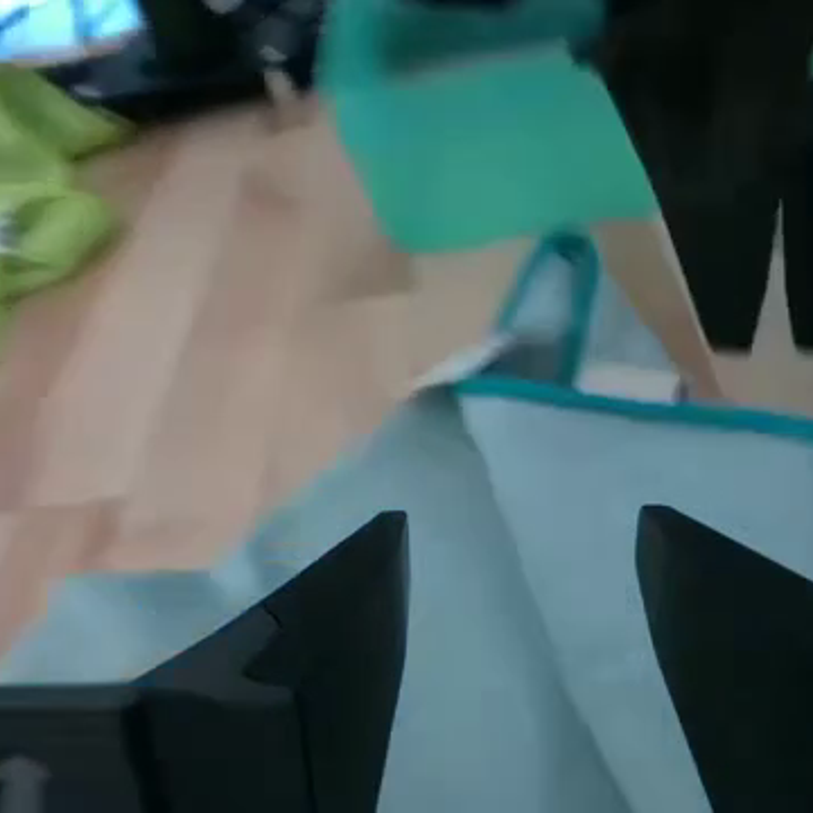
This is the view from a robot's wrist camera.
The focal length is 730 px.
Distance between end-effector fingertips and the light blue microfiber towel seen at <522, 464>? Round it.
7 centimeters

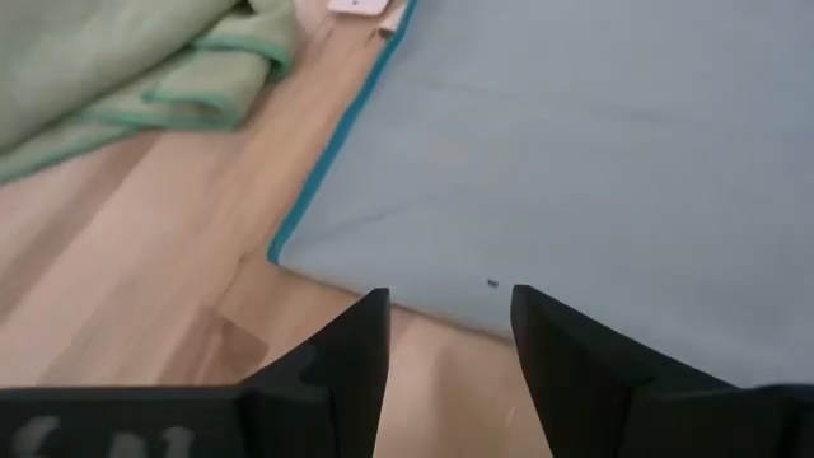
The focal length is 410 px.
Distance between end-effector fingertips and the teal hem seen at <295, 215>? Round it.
9 centimeters

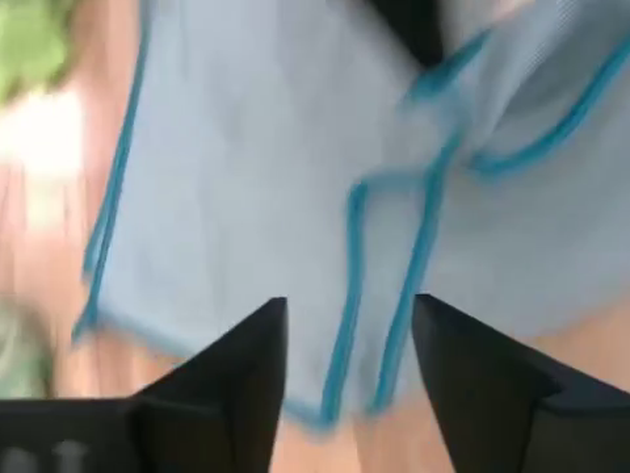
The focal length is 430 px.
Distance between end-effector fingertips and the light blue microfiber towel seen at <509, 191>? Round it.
8 centimeters

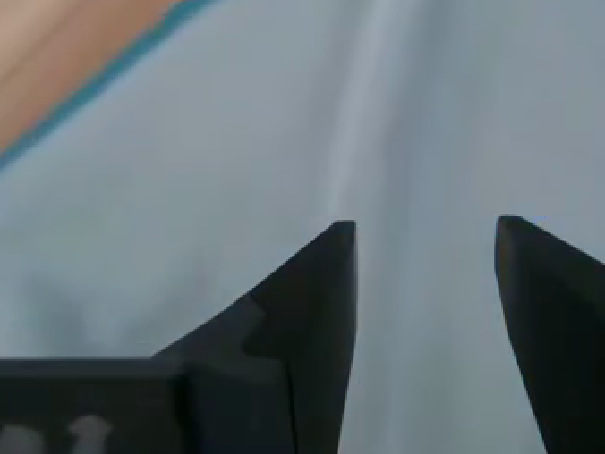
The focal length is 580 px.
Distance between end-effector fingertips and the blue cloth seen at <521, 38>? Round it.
12 centimeters

